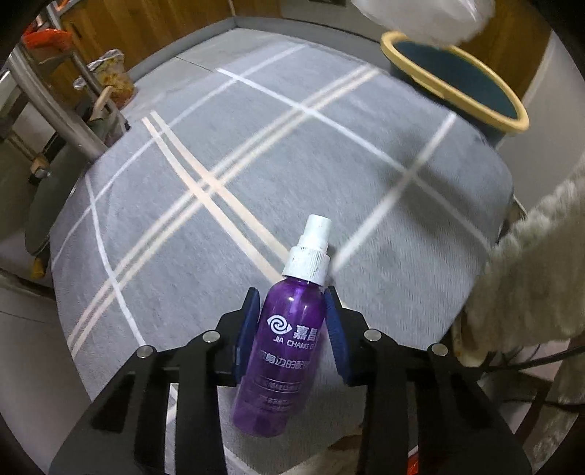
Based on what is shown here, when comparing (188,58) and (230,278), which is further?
(188,58)

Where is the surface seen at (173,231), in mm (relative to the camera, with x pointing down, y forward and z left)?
(-7, 167, 96)

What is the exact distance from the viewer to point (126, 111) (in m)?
0.689

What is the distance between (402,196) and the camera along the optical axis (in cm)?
15.5

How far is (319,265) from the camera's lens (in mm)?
113

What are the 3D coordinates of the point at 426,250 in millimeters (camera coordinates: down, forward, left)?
(7, 139, -97)

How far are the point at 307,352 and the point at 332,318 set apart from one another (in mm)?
22

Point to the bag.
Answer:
(420, 14)

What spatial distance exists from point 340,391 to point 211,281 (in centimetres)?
11.3

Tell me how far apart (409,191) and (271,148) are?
12.0 centimetres

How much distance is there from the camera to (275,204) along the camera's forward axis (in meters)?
0.164

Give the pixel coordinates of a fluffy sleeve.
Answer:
[529, 277]

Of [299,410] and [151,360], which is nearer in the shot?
[151,360]

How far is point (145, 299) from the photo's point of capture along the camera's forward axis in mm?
148

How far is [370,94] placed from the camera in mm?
200

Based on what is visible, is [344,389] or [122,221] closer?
[344,389]

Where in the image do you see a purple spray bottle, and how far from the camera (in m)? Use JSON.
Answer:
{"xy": [288, 350], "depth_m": 0.097}

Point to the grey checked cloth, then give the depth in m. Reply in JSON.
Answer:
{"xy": [255, 154], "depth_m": 0.185}

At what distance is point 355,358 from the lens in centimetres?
6.9

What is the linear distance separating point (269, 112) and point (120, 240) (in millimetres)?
195

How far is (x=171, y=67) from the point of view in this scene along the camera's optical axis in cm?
79.1
